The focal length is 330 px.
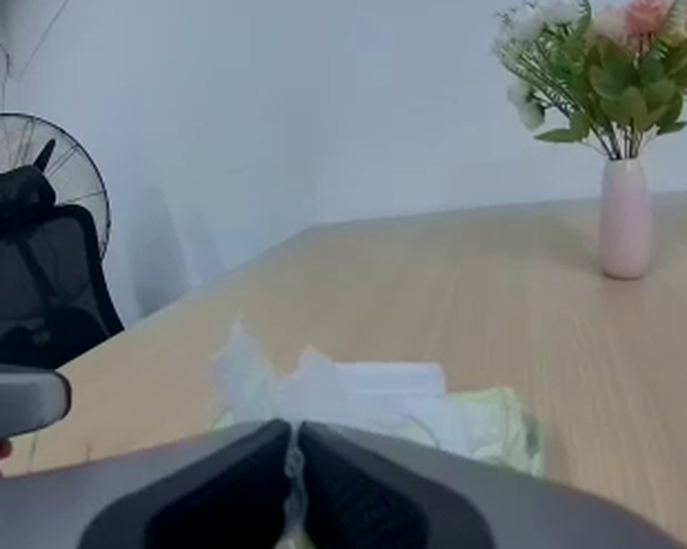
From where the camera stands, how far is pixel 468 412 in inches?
5.35

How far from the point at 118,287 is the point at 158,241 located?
0.627 m

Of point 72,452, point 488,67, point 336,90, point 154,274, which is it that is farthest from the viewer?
point 154,274

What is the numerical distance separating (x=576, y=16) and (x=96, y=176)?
1.343 m

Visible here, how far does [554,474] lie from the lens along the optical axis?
0.151 meters

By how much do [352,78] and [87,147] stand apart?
1.429 metres

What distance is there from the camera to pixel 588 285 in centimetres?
32.3

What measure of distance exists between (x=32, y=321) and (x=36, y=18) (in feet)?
6.338

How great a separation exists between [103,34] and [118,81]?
25.3 centimetres

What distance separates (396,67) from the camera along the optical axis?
0.718 meters

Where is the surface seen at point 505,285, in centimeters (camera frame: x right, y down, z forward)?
(18.6, 1.3, 37.0)

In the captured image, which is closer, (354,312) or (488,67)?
(354,312)

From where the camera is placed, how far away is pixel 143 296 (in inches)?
62.61

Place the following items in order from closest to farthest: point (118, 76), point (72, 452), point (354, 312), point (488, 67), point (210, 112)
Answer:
point (72, 452), point (354, 312), point (488, 67), point (210, 112), point (118, 76)

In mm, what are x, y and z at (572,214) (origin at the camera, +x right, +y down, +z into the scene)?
(423, -106, 558)

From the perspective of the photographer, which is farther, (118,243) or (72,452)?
(118,243)

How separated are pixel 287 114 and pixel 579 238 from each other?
0.771m

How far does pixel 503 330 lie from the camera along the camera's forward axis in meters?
0.290

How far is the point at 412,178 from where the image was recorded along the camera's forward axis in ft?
2.663

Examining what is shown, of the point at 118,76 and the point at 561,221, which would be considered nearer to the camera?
the point at 561,221

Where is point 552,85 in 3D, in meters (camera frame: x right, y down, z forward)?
(0.215, -0.187, 0.286)

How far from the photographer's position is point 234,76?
890 millimetres

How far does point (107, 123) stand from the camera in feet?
3.963
